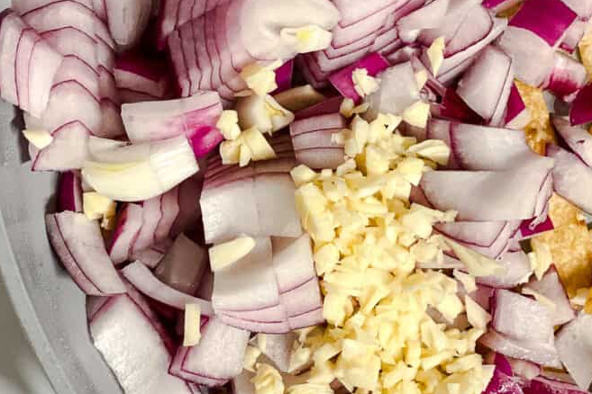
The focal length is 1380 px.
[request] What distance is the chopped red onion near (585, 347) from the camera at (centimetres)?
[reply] ~30.8 centimetres
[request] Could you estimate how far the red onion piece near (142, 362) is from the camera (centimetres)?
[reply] ~28.3 centimetres
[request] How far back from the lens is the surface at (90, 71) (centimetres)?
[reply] ~28.0 centimetres
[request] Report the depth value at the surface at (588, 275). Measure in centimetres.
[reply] ~31.2 centimetres
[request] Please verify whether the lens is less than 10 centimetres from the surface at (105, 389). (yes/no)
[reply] No
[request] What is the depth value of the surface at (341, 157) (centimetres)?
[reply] ~27.6 centimetres
